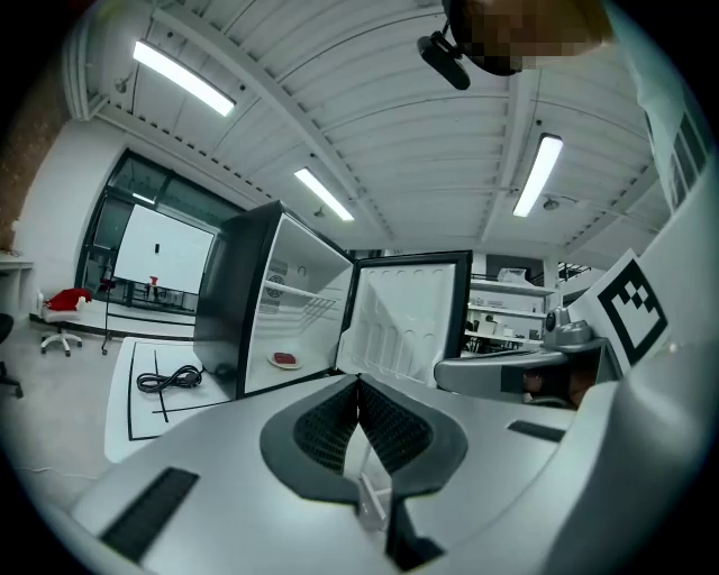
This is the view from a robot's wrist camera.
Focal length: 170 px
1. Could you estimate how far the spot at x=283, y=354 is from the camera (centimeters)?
54.0 cm
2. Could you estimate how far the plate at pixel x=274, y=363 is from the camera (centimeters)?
49.0 cm
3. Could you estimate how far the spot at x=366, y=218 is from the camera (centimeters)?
324.5 cm
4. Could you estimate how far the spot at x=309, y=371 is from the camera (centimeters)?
52.6 cm
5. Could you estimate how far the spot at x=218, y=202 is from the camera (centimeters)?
274.0 cm
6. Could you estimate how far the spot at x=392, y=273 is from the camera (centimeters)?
56.4 cm
